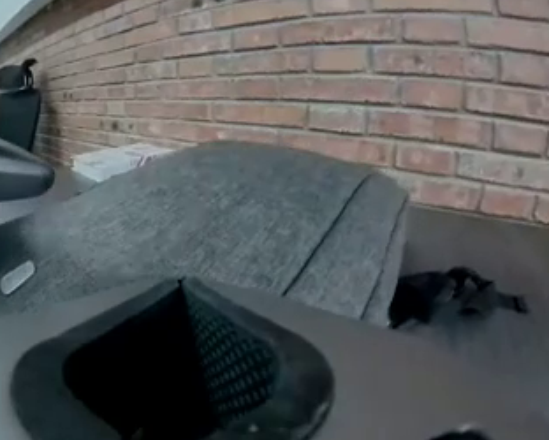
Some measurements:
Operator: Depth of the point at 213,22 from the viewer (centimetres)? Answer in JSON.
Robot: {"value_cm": 51.8}
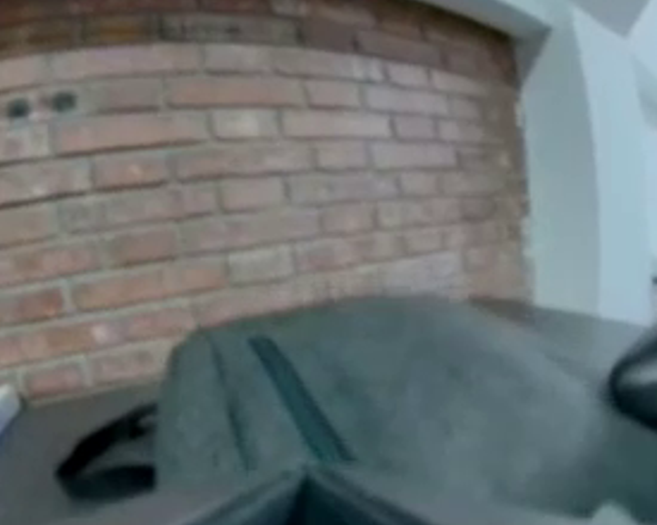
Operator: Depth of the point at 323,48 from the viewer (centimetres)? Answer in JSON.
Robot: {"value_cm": 62.3}
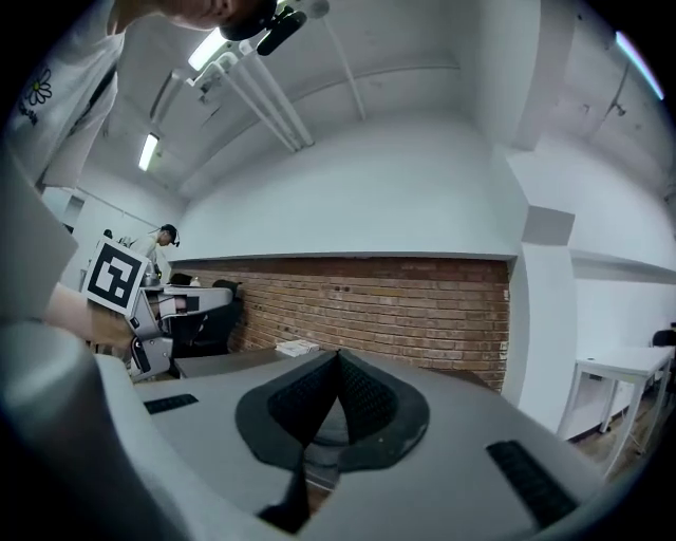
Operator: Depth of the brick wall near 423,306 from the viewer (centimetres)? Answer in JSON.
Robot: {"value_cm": 87.2}
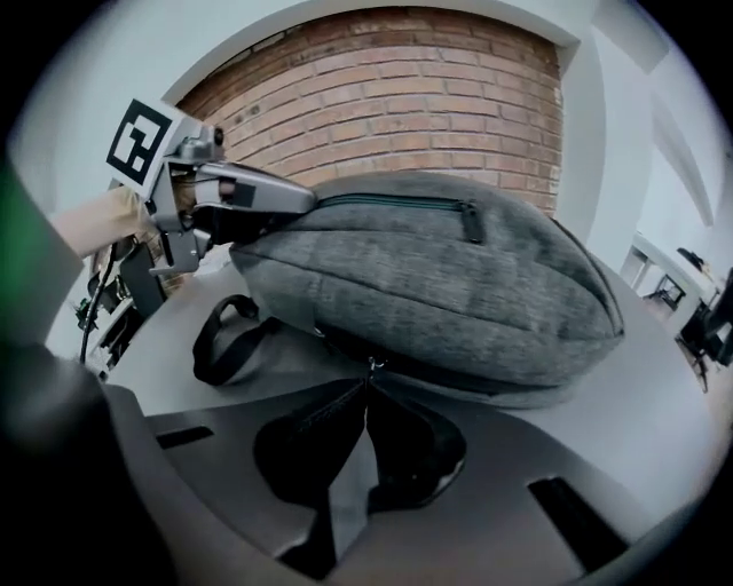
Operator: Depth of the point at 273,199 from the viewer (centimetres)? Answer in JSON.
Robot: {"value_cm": 11.9}
